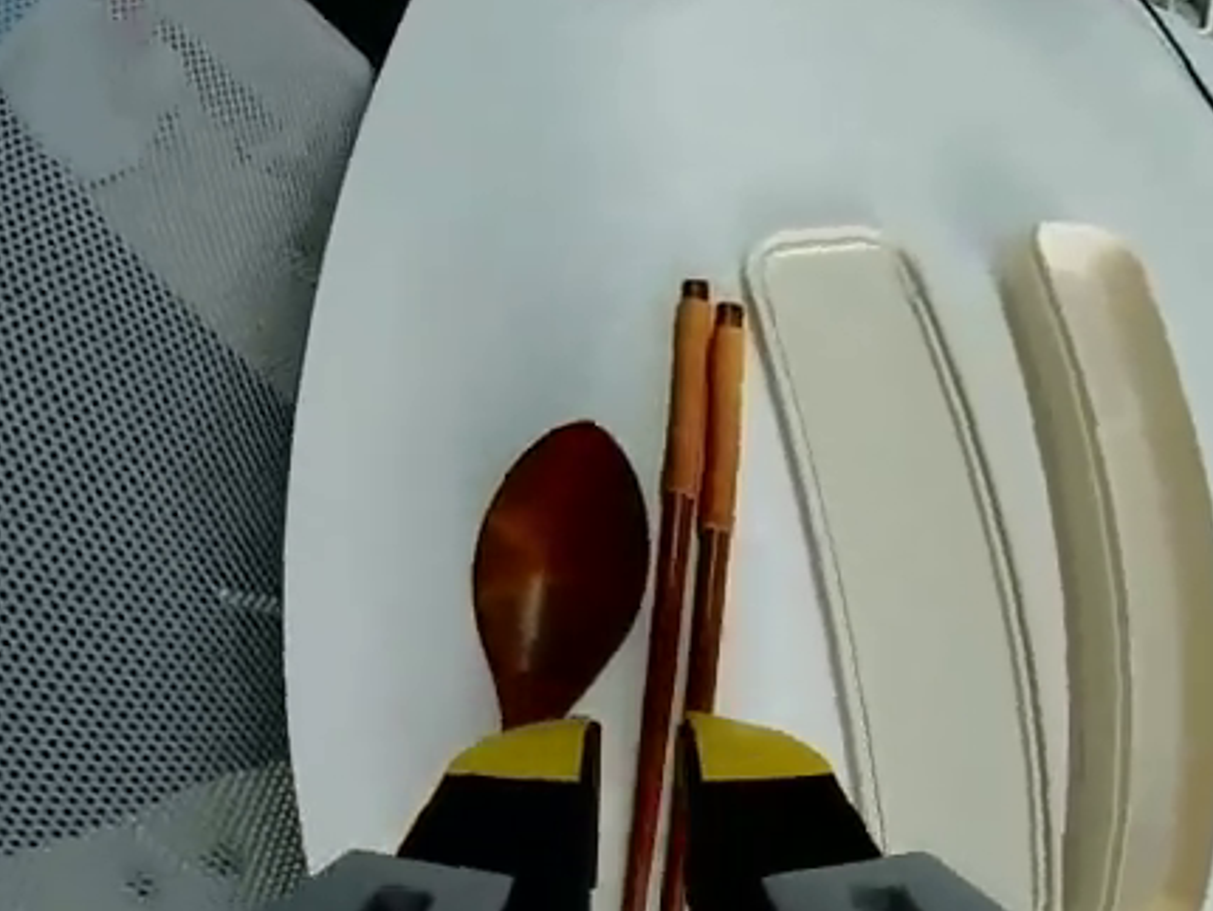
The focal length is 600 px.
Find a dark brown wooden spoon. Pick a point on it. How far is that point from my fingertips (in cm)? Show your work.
Where the fingertips would meet: pixel (672, 699), depth ≈ 12.8 cm
Dark brown wooden spoon: pixel (559, 568), depth ≈ 13.1 cm
Forward = object depth − fingertip depth = 13.1 − 12.8 = 0.3 cm
Right of the fingertips ≈ -2.5 cm
Down from the fingertips ≈ -3.0 cm
Distance = √(forward² + right² + down²) = √(0.3² + (-2.5)² + (-3.0)²) = 3.9 cm
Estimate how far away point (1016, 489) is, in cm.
14.2
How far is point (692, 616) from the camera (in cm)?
13.7
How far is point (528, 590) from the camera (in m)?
0.13
